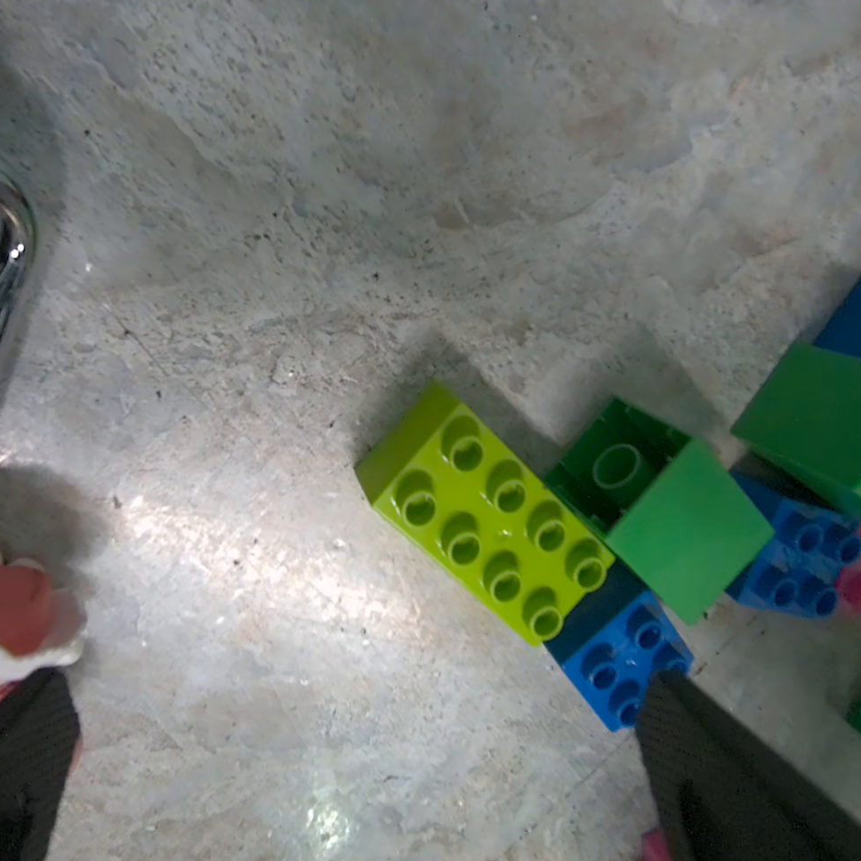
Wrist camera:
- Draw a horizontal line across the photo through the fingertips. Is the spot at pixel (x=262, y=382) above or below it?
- above
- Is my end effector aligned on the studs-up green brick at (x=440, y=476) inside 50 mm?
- yes
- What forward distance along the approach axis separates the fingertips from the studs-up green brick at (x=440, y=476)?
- roughly 0.051 m
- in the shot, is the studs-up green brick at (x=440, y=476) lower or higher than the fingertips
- higher
